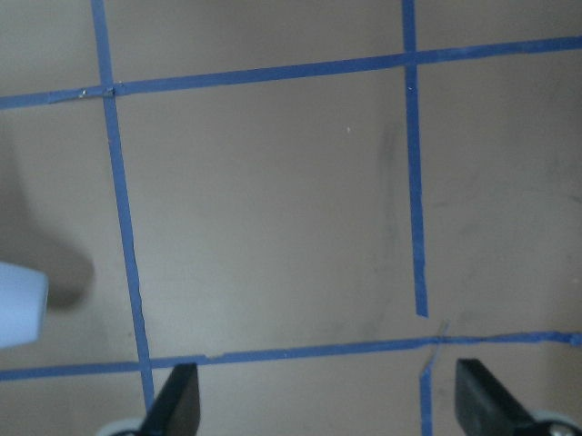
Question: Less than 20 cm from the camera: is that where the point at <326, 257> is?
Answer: no

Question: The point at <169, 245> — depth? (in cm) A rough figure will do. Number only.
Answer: 36

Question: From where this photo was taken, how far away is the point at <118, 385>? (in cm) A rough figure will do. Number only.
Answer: 38

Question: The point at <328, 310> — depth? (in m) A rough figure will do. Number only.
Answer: 0.36

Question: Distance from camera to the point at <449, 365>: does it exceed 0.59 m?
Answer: no

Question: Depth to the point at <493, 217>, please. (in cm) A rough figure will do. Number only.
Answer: 35

